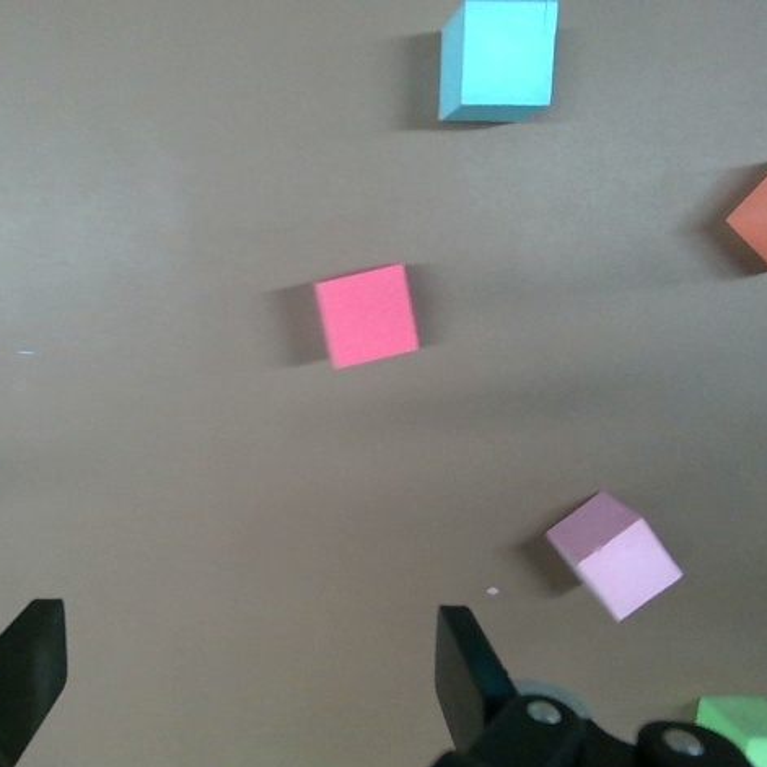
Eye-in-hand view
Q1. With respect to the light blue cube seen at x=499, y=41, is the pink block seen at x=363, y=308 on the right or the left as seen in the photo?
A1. left

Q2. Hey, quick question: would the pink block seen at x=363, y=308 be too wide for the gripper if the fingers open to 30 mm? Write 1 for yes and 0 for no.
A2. 1

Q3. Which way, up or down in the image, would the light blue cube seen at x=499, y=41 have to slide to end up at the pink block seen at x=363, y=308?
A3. down

